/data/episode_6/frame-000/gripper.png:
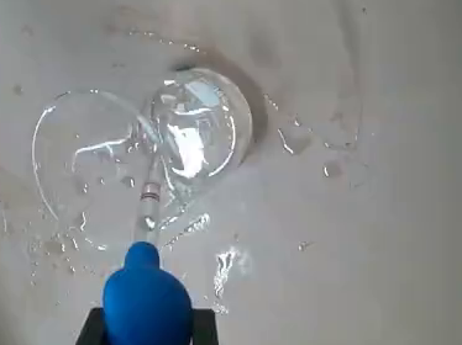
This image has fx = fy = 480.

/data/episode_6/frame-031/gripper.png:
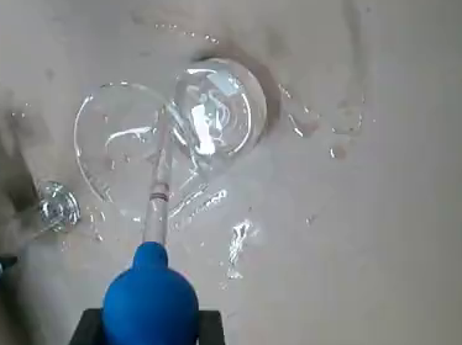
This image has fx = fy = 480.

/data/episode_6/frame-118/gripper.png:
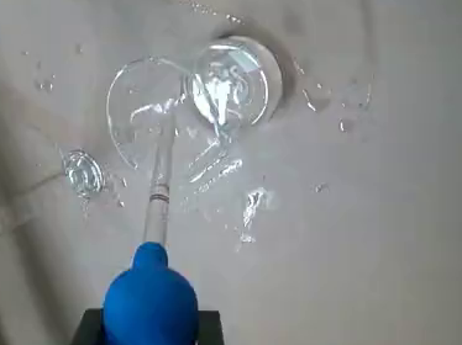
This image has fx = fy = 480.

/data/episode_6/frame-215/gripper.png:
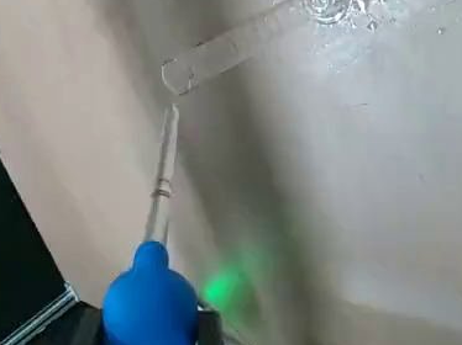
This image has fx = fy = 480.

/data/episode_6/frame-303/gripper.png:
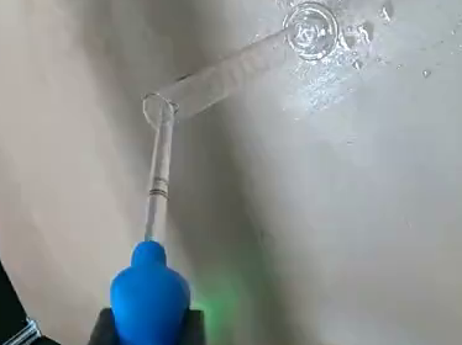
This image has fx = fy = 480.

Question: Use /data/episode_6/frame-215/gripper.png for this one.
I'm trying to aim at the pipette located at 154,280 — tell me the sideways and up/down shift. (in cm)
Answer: right by 0, then up by 2

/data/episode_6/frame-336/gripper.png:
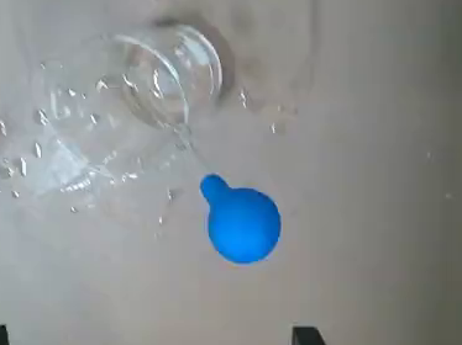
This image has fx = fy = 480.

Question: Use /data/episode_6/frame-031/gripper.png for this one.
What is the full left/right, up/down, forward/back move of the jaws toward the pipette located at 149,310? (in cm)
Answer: left by 0, then up by 2, then back by 2

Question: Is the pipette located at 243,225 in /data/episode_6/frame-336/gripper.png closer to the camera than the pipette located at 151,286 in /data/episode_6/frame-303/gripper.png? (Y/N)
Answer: N.

